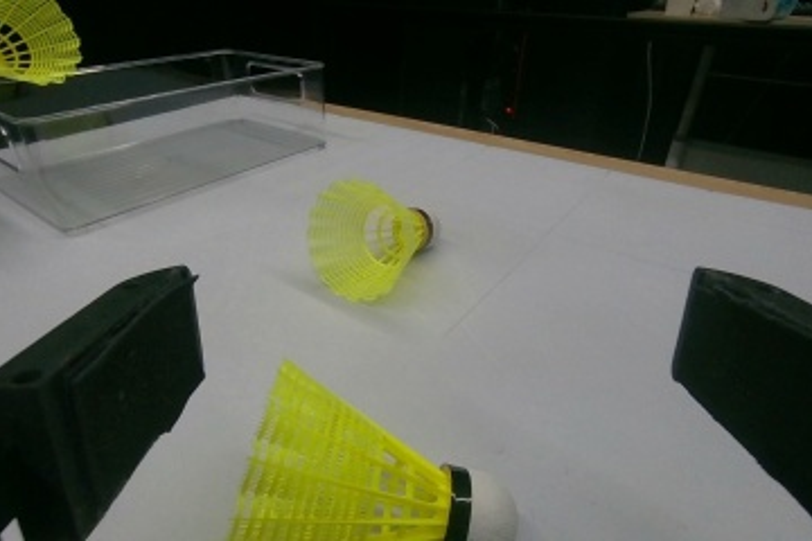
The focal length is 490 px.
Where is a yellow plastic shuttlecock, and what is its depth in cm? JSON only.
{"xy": [368, 233], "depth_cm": 30.0}
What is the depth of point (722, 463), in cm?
18.0
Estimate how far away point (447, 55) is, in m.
1.51
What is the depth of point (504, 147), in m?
0.51
